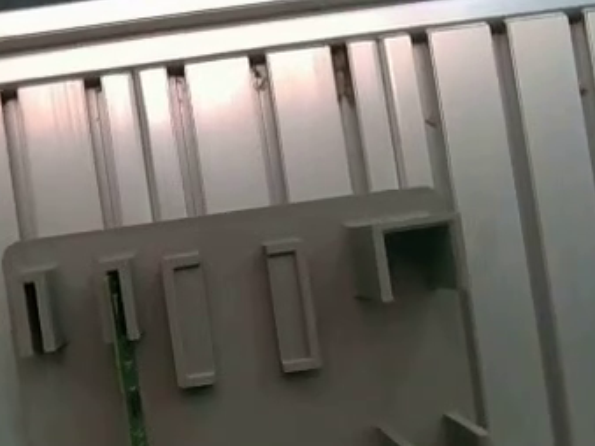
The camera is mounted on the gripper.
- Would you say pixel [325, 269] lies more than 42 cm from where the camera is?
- no
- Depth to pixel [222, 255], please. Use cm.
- about 31.9 cm
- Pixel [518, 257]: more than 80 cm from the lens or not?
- no
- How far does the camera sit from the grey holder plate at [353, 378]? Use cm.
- about 32.7 cm
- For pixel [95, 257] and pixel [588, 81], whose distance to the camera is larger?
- pixel [588, 81]
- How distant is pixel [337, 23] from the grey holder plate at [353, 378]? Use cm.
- about 16.8 cm
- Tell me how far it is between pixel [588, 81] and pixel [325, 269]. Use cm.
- about 16.5 cm
